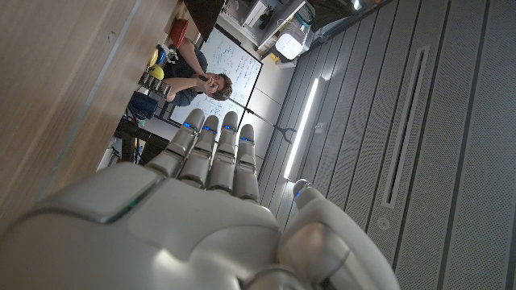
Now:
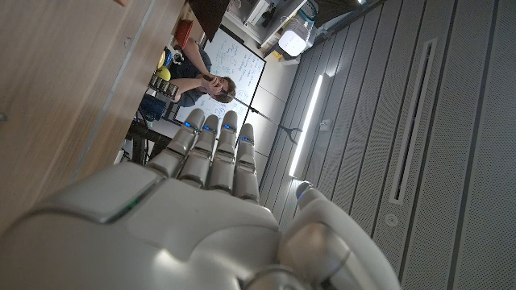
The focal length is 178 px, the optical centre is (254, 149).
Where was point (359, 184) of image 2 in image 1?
[353, 187]
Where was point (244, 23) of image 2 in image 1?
[242, 25]
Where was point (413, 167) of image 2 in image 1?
[405, 171]
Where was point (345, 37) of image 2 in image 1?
[341, 42]
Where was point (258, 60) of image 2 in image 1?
[255, 62]
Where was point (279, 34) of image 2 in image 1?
[276, 37]
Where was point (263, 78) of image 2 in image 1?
[259, 80]
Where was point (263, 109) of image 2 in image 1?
[259, 110]
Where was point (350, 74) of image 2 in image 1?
[345, 78]
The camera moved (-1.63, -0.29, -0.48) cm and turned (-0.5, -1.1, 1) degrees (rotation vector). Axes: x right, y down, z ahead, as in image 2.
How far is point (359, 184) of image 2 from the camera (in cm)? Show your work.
Same point in image 1: (353, 187)
Lens distortion: small
Without the rotation = (353, 187) rotated by (0.5, 1.1, -1) degrees = (358, 184)
Parallax in x = 358 − 359 = -1 px, too small to triangulate
Depth by eye ≈ 149.4 cm
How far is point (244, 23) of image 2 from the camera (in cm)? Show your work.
Same point in image 1: (242, 25)
Lens distortion: small, but non-square pixels can throw off triangulation
Depth by eye ≈ 234.0 cm
